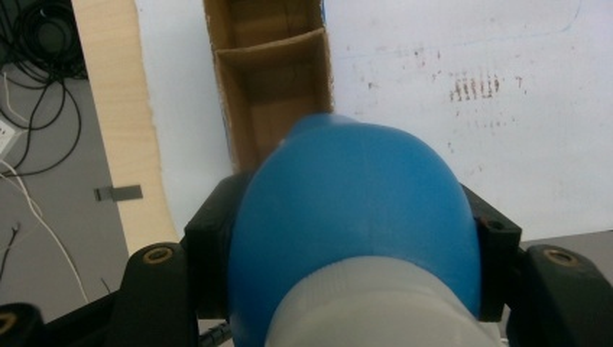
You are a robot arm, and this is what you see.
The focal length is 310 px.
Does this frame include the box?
Yes
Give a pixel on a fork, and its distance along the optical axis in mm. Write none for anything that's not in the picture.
none
